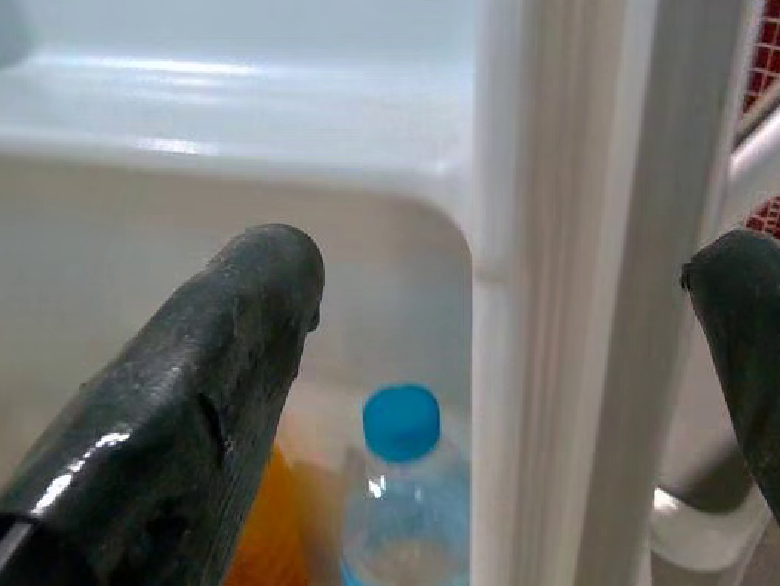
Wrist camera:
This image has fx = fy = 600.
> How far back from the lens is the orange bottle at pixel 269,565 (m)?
about 0.284 m
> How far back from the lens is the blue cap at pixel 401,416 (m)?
about 0.212 m
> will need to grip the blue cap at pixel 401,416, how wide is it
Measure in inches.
about 1.1 in
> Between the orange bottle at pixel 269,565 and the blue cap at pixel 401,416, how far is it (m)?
about 0.139 m
